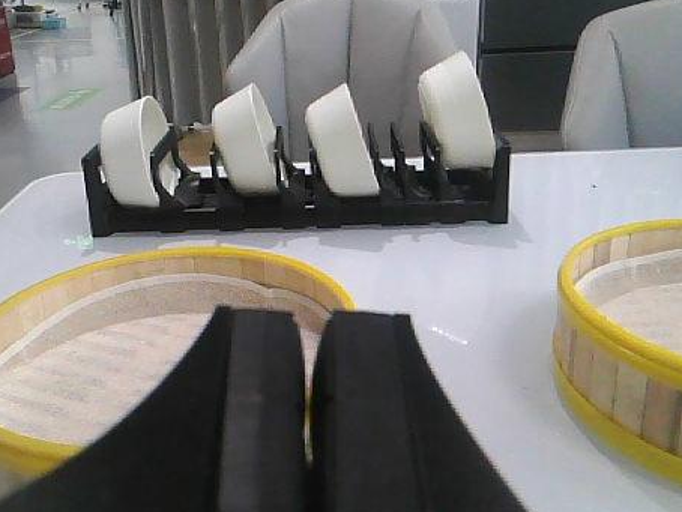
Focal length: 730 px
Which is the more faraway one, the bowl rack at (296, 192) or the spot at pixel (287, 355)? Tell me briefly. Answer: I'd go with the bowl rack at (296, 192).
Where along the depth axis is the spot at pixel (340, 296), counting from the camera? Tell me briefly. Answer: It's roughly 44.4 cm from the lens.
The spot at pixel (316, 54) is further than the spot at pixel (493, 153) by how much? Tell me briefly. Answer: 85.1 cm more distance.
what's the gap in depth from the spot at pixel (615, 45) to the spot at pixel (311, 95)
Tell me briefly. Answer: Estimated 50.3 cm.
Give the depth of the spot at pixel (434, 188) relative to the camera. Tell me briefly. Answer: Looks like 74.3 cm.
